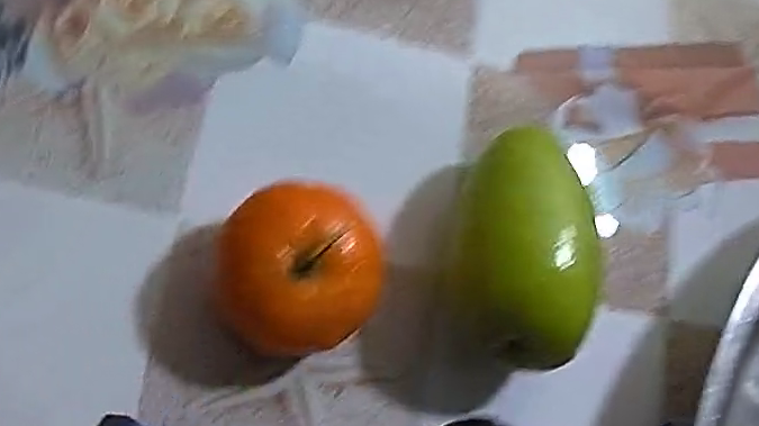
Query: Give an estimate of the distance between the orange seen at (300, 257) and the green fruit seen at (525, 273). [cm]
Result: 4.6
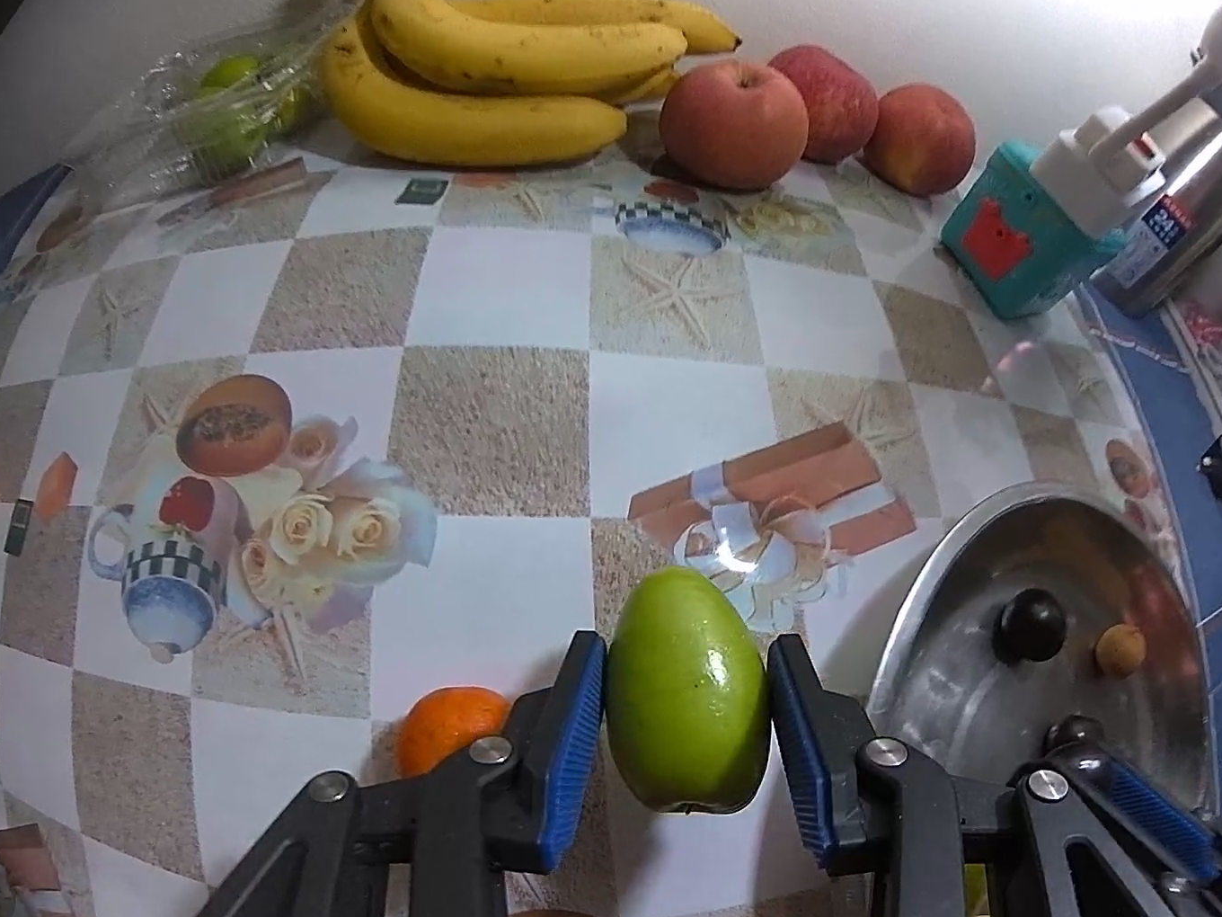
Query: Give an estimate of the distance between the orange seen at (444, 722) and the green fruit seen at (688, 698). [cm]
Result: 5.7
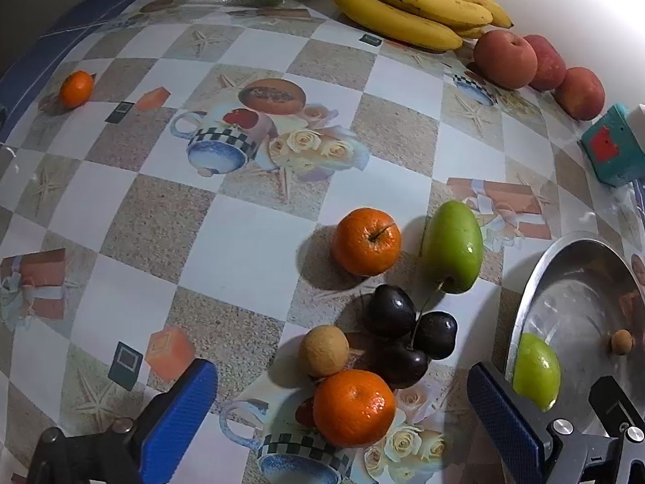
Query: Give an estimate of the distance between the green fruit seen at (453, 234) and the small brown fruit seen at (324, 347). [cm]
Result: 9.0
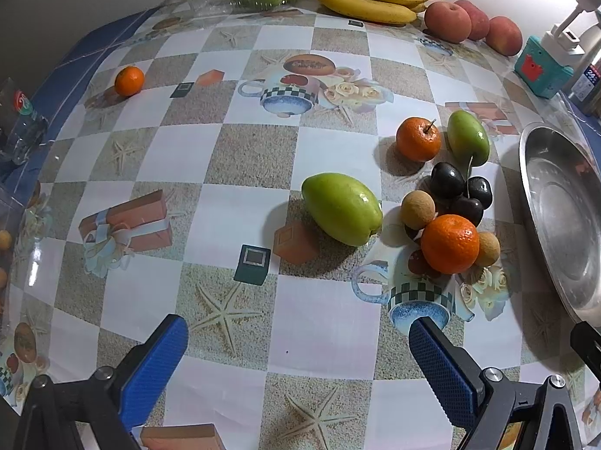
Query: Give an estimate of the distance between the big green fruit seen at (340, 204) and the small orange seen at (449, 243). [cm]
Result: 7.1
